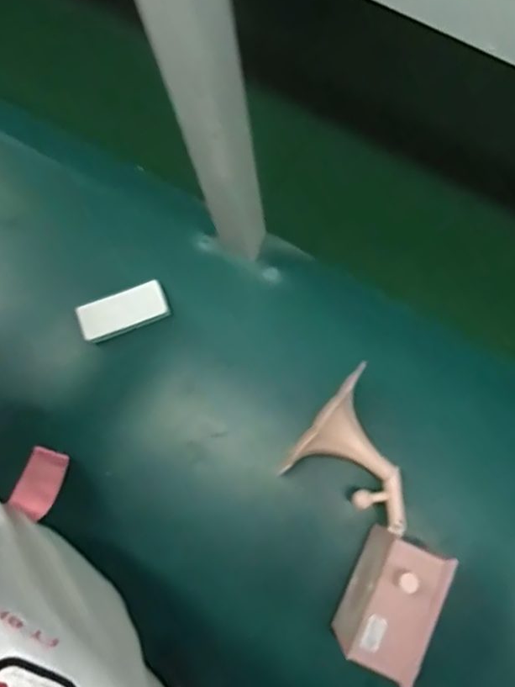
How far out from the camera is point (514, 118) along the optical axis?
2.025ft

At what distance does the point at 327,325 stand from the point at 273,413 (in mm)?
124

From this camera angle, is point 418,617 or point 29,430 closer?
point 418,617

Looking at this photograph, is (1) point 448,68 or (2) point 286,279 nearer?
(1) point 448,68

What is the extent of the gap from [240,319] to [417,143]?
0.288 m

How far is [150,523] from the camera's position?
2.262ft

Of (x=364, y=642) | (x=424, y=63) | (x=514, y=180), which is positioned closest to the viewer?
(x=364, y=642)

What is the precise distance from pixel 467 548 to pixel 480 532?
2.3 cm

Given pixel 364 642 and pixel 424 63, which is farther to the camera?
pixel 424 63

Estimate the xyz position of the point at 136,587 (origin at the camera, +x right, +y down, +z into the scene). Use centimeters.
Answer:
(-12.5, 26.1, 68.9)

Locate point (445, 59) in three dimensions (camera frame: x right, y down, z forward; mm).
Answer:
(198, -298, 579)

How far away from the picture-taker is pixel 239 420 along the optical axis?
69.6 centimetres

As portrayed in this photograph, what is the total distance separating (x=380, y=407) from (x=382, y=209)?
241mm

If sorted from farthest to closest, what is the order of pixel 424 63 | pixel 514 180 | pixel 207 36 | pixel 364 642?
1. pixel 514 180
2. pixel 424 63
3. pixel 364 642
4. pixel 207 36

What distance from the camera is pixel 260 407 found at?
70.3 centimetres

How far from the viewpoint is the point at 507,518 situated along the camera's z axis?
65.6 cm

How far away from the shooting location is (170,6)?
0.346 meters

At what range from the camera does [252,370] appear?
2.363 feet

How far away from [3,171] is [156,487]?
0.408m

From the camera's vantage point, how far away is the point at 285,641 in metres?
0.654

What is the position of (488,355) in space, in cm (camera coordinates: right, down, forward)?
(28.8, 1.2, 70.4)

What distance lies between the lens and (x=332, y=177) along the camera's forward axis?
26.09 inches

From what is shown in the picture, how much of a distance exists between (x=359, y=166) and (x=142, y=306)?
11.38 inches
